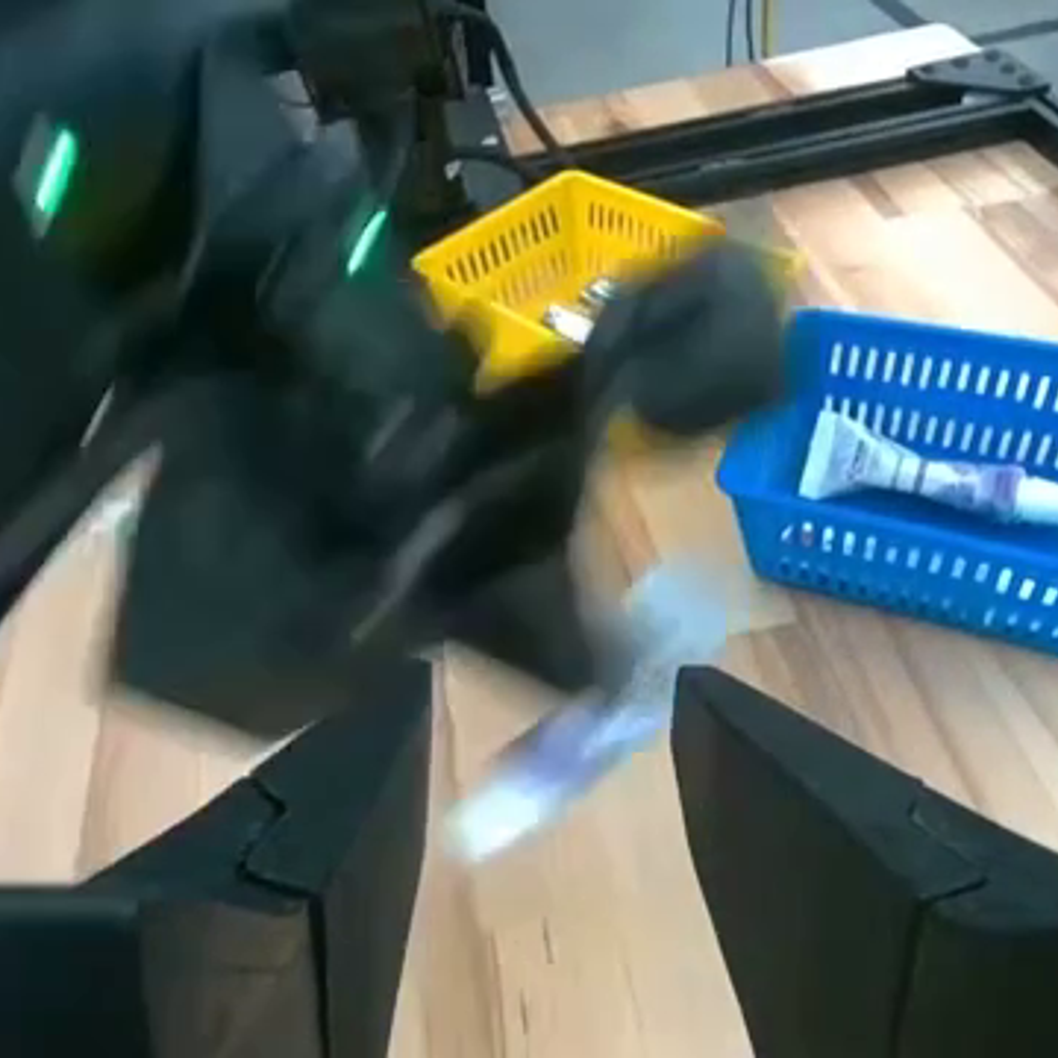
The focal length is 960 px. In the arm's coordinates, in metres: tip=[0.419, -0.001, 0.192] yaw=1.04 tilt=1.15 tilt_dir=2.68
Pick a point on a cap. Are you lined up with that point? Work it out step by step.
Cap: pixel (1041, 498)
Going straight down, the gripper lands: below the image
Offset right in the image ≈ 0.172 m
Offset up in the image ≈ 0.198 m
Image right, in the arm's axes = (cos(yaw), sin(yaw)) = (cos(1.04), sin(1.04)) = (0.506, 0.862)
Image up, in the arm's axes = (-sin(yaw), cos(yaw)) = (-0.862, 0.506)
Move = offset right × image right + offset up × image up = 0.172 × (0.506, 0.862) + 0.198 × (-0.862, 0.506) = (-0.084, 0.248) m
Goal = tip + move = (0.419, -0.001) + (-0.084, 0.248) = (0.335, 0.247) m
Length of the move = √((-0.084)² + 0.248²) = 0.262 m
Lined up (within 0.02 m)? 0.262 ≥ 0.02, so no
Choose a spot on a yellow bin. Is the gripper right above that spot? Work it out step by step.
Yellow bin: pixel (580, 230)
Going straight down, the gripper lands: below the image
Offset right in the image ≈ 0.014 m
Offset up in the image ≈ 0.408 m
Image right, in the arm's axes = (cos(yaw), sin(yaw)) = (cos(1.04), sin(1.04)) = (0.506, 0.862)
Image up, in the arm's axes = (-sin(yaw), cos(yaw)) = (-0.862, 0.506)
Move = offset right × image right + offset up × image up = 0.014 × (0.506, 0.862) + 0.408 × (-0.862, 0.506) = (-0.345, 0.219) m
Goal = tip + move = (0.419, -0.001) + (-0.345, 0.219) = (0.074, 0.218) m
Length of the move = √((-0.345)² + 0.219²) = 0.409 m
Lined up (within 0.02 m)? 0.409 ≥ 0.02, so no
